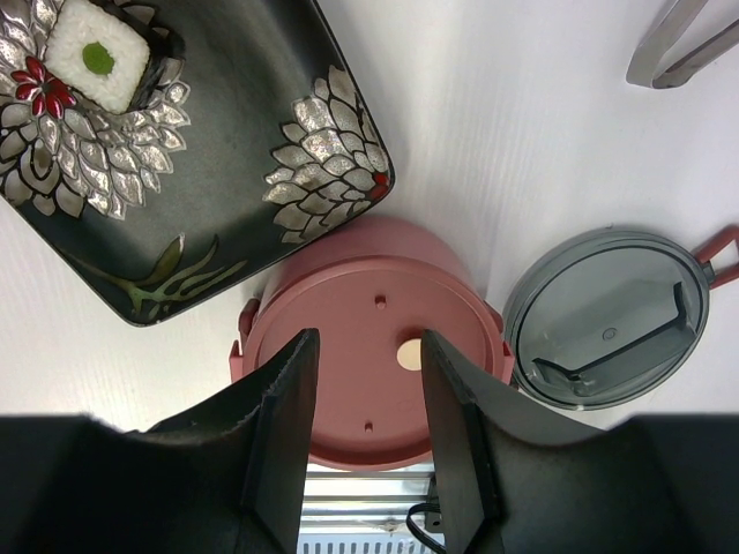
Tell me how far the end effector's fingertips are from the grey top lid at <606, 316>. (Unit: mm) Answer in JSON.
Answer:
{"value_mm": 230}
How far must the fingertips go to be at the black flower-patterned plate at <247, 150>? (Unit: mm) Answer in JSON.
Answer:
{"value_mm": 155}
